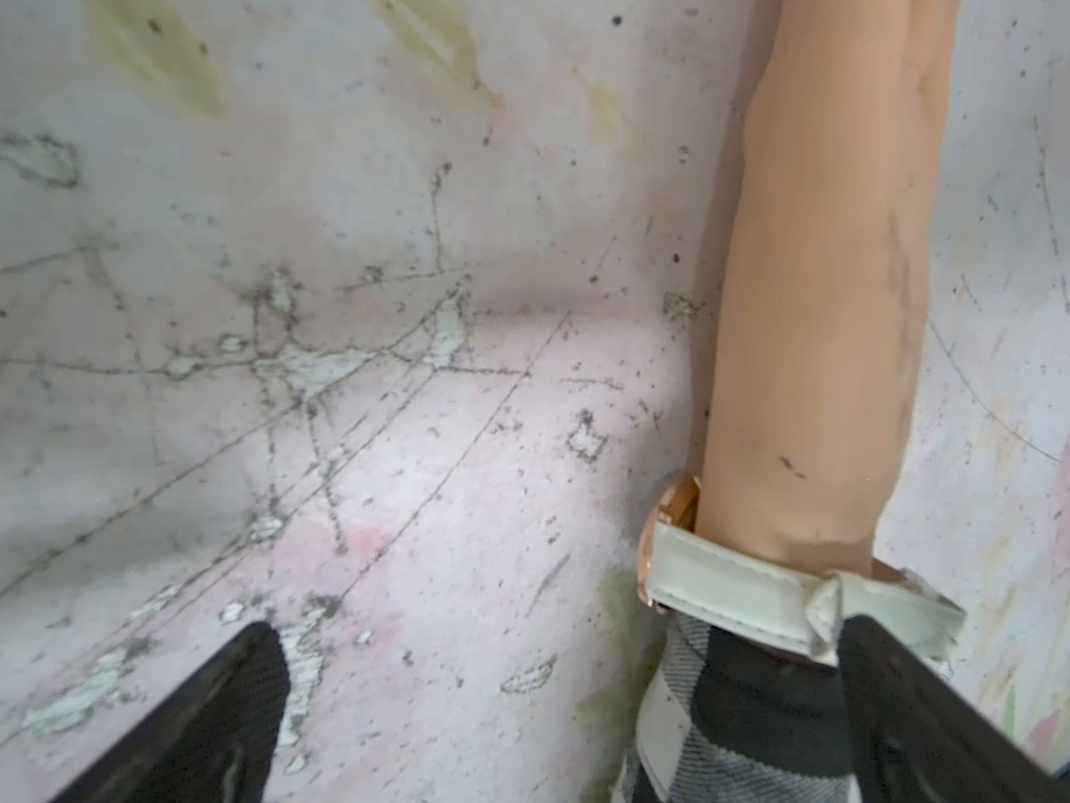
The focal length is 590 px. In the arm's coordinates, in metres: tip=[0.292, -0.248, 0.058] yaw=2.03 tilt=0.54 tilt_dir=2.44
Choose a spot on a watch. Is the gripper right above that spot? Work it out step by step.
Watch: at (768, 603)
Going straight down, the gripper lands at: (469, 519)
Gap right in the picture: about 0.052 m
Gap up in the picture: about -0.014 m
Picture right, in the arm's axes = (cos(yaw), sin(yaw)) = (cos(2.03), sin(2.03)) = (-0.443, 0.896)
Picture up, in the arm's axes = (-sin(yaw), cos(yaw)) = (-0.896, -0.443)
Move = gap right * picture right + gap up * picture up = 0.052 * (-0.443, 0.896) + (-0.014) * (-0.896, -0.443) = (-0.010, 0.053) m
Target = tip + move = (0.292, -0.248) + (-0.010, 0.053) = (0.282, -0.195) m
Length of the move = sqrt((-0.010)^2 + 0.053^2) = 0.054 m
Lined up (within 0.02 m)? 0.054 >= 0.02, so no
